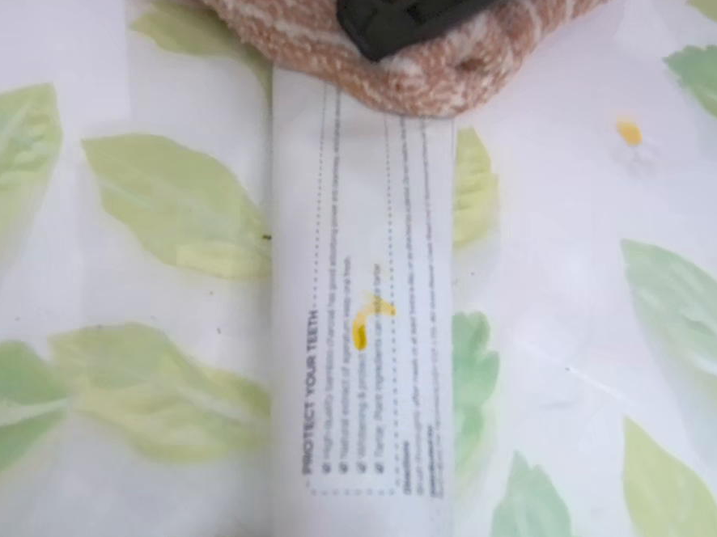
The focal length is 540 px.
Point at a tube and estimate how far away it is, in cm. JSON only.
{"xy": [364, 165], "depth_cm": 12.3}
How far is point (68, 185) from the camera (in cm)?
11.4
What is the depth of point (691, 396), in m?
0.128
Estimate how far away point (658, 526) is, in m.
0.116
